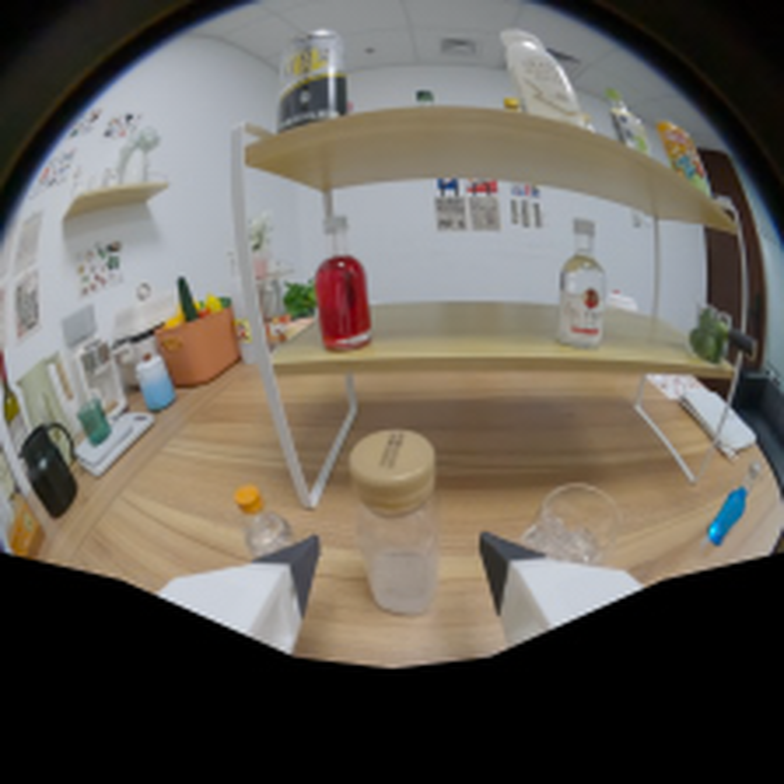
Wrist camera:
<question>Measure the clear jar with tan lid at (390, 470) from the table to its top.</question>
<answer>14.4cm.</answer>
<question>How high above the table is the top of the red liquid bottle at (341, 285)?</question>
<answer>25.0cm.</answer>
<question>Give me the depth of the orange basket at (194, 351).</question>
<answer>57.1cm.</answer>
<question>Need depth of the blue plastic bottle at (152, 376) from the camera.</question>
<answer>48.6cm.</answer>
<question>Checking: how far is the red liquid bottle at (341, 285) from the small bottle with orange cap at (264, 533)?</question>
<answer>18.2cm.</answer>
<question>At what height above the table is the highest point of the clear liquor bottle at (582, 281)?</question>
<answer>25.0cm.</answer>
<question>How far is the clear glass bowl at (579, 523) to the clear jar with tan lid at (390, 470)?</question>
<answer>16.9cm.</answer>
